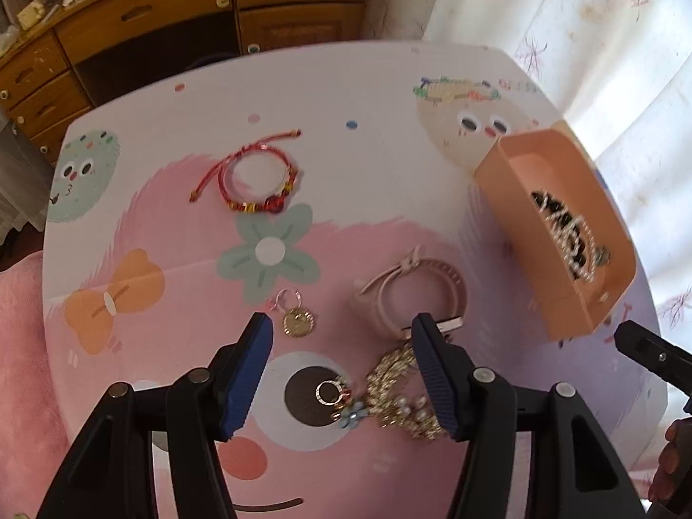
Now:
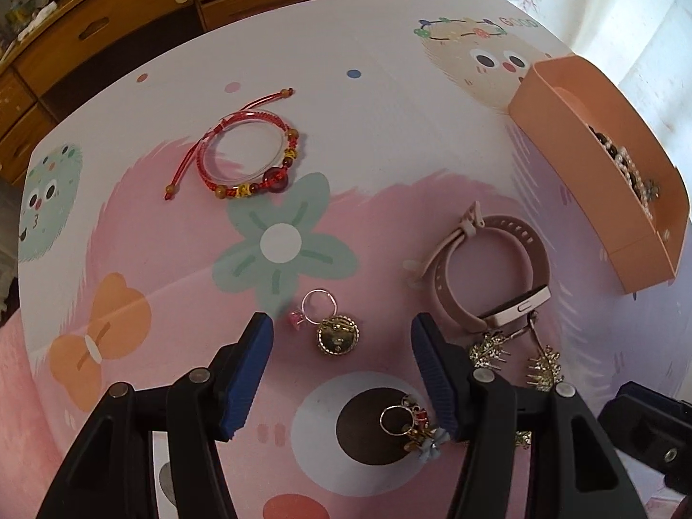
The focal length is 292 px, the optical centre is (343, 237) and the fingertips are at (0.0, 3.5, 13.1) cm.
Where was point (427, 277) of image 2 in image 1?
[368, 293]
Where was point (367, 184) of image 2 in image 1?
[340, 218]
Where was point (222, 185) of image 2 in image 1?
[235, 200]
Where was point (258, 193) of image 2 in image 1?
[260, 212]
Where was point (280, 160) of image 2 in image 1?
[280, 190]
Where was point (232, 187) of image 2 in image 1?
[242, 203]
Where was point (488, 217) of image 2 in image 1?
[425, 259]
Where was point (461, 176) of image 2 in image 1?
[415, 223]
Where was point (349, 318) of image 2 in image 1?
[307, 312]
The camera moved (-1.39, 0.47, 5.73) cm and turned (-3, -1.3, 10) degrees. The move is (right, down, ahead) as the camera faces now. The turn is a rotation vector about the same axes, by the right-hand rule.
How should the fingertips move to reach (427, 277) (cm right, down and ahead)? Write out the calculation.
Match in image 1: (368, 293)
Lens distortion: small
With the camera's turn undone = (368, 293) rotated by (3, 1.3, -10) degrees = (382, 272)
Shift in x = 382 - 427 = -45 px
Pixels from centre = 382 - 343 = 39 px
Depth = (focal length · move right - pixels from centre · move ahead) / shift = (292 · (-1.39) - 39 · 5.73) / (-45) = (-405.88 - 223.47) / (-45) = -629.35 / (-45) = 14.0 cm
Right of the camera = (x - centre x) · depth / focal length = (427 - 343) · 14.0 / 292 = 4.0 cm
Down from the camera = (y - centre y) · depth / focal length = (277 - 237) · 14.0 / 292 = 1.9 cm
Offset = (right, down, depth) - fingertips = (4.0, 1.9, 14.0) - (0.0, 3.5, 13.1) = (4.0, -1.6, 0.9) cm
If I closed now, would that point be between the fingertips? maybe
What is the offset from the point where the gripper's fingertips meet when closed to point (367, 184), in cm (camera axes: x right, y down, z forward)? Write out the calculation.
Match in image 1: (340, 218)
Lens distortion: small
With the camera's turn undone = (340, 218) rotated by (3, 1.3, -10) degrees = (342, 203)
Shift in x = 342 - 367 = -25 px
Pixels from centre = 342 - 343 = -1 px
Depth = (focal length · move right - pixels from centre · move ahead) / shift = (292 · (-1.39) - (-1) · 5.73) / (-25) = (-405.88 - (-5.73)) / (-25) = -400.15 / (-25) = 16.0 cm
Right of the camera = (x - centre x) · depth / focal length = (367 - 343) · 16.0 / 292 = 1.3 cm
Down from the camera = (y - centre y) · depth / focal length = (184 - 237) · 16.0 / 292 = -2.9 cm
Offset = (right, down, depth) - fingertips = (1.3, -2.9, 16.0) - (0.0, 3.5, 13.1) = (1.3, -6.4, 2.9) cm
If I closed now, would that point be between the fingertips? no
